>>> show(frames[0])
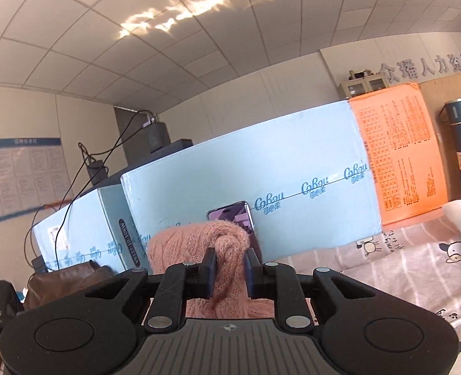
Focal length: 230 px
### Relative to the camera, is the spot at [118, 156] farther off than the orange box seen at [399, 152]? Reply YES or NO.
YES

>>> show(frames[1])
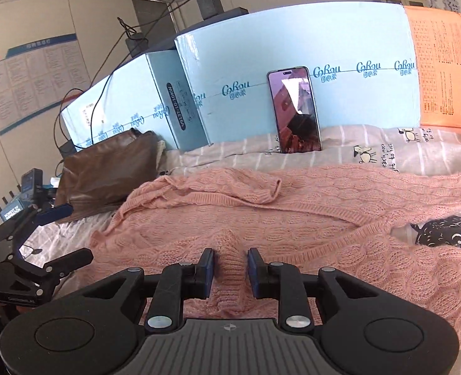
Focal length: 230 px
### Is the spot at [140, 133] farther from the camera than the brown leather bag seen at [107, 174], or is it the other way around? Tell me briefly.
the spot at [140, 133]

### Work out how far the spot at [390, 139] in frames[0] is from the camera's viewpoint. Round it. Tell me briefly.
Looks like 0.4 meters.

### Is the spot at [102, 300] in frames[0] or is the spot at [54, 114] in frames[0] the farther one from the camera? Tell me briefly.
Looks like the spot at [54, 114] in frames[0].

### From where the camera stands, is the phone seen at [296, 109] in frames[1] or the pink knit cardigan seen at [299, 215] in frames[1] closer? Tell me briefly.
It looks like the pink knit cardigan is nearer.

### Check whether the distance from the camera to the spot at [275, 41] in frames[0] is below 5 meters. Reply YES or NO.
YES

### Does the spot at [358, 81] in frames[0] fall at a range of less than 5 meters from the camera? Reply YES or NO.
YES

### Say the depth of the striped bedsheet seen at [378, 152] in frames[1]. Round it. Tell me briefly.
That's 0.3 meters.

